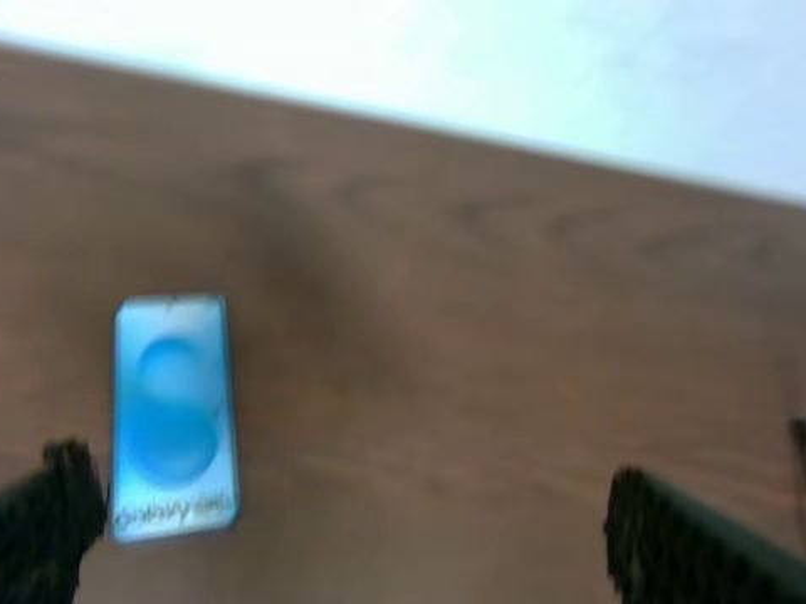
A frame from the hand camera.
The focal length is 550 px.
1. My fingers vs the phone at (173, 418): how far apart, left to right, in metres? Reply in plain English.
Measured left/right from the fingertips, the phone at (173, 418) sits 0.118 metres to the left.
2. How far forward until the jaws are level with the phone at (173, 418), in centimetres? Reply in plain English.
Counting only the direction the gripper points, the phone at (173, 418) is ahead of the jaw tips by 21.4 centimetres.
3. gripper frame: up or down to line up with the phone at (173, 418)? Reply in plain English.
In the gripper frame, the vertical direction toward the phone at (173, 418) is down.
